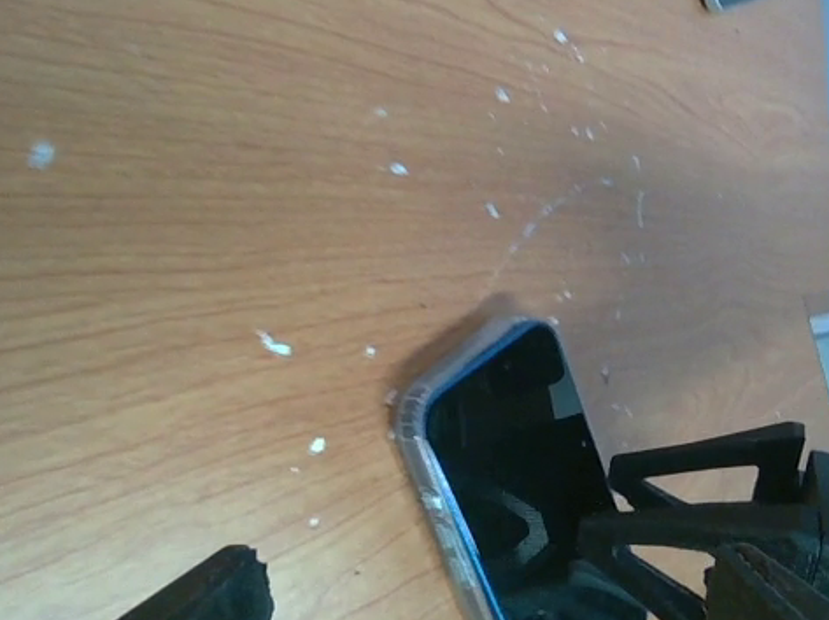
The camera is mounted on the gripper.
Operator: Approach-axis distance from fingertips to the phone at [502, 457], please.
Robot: 126 mm
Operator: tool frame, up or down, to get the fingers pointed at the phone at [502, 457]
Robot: down
